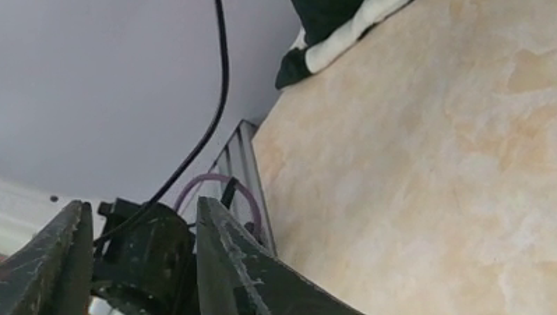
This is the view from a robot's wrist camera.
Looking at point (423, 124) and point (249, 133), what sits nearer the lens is point (423, 124).
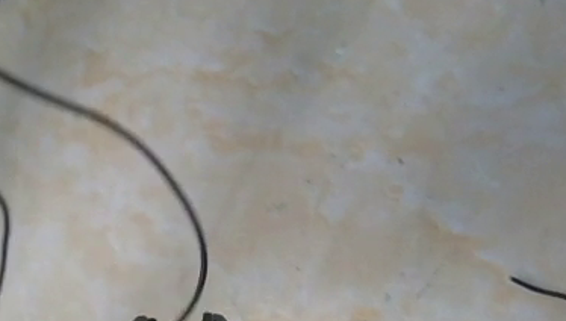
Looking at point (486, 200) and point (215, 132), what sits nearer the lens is point (486, 200).
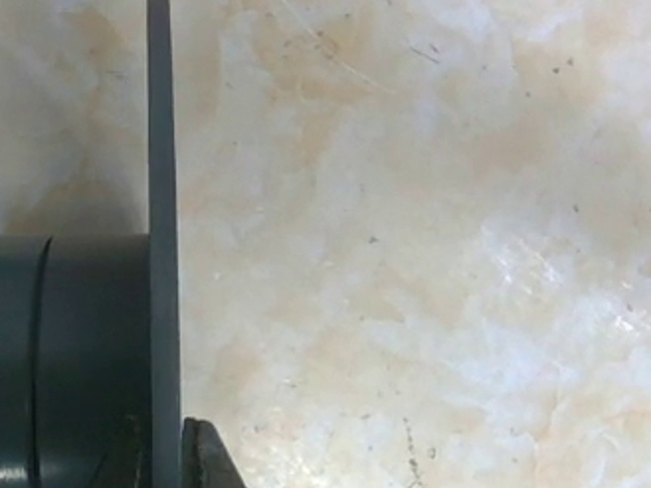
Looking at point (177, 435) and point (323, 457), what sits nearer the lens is point (177, 435).
